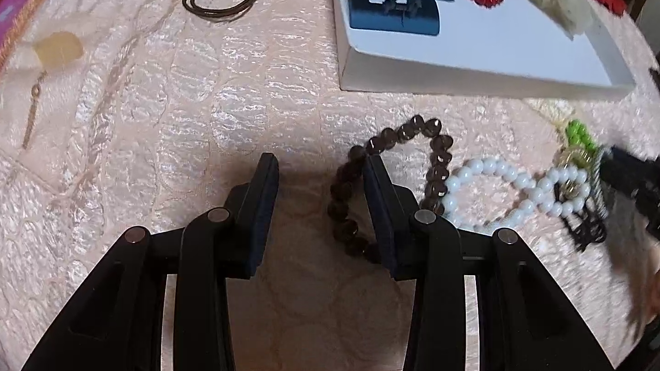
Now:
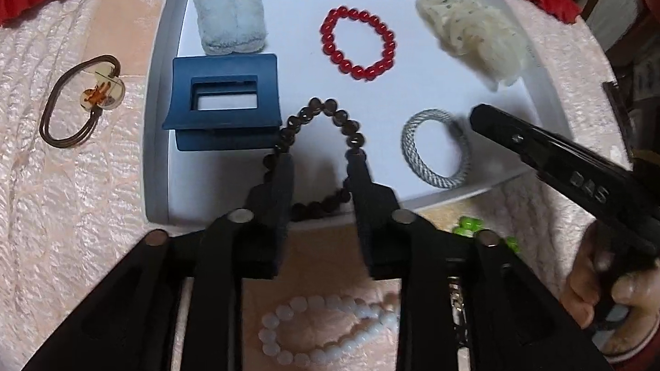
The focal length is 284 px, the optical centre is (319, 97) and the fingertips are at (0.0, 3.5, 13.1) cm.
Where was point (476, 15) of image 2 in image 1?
out of view
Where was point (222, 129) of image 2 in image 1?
[395, 8]
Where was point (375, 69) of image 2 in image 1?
out of view
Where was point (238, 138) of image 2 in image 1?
[406, 19]
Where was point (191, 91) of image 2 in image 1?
out of view
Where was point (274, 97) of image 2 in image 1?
out of view
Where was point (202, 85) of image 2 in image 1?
out of view
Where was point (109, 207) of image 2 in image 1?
[269, 71]
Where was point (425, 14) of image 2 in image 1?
out of view
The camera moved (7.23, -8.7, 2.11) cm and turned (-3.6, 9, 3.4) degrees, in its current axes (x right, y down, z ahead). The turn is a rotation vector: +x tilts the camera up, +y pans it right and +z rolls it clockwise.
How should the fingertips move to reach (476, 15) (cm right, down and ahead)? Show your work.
Same point in image 1: out of view, so can't triangulate
Depth by eye ≈ 20.4 cm
Right of the camera ≈ 13.1 cm
Down from the camera ≈ -6.8 cm
Offset = (right, down, depth) - fingertips = (13.1, -6.8, 20.4) - (0.0, 3.5, 13.1) = (13.1, -10.3, 7.3) cm
Between the fingers? no
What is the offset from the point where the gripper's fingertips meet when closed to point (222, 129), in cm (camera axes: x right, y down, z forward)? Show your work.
Same point in image 1: (395, 8)
Lens distortion: small
Without the rotation = (395, 8) rotated by (3.6, -9, -3.4) degrees = (344, -12)
Parallax in y = -12 - 129 = -141 px
Pixels from centre = -12 - 97 = -109 px
Depth = (focal length × move down - pixels from centre × move ahead) / parallax = (284 × (-8.7) - (-109) × 2.11) / (-141) = (-2470.8 - (-229.99)) / (-141) = -2240.81 / (-141) = 15.9 cm
Right of the camera ≈ -5.7 cm
Down from the camera ≈ 1.9 cm
Offset = (right, down, depth) - fingertips = (-5.7, 1.9, 15.9) - (0.0, 3.5, 13.1) = (-5.7, -1.6, 2.8) cm
Between the fingers? no
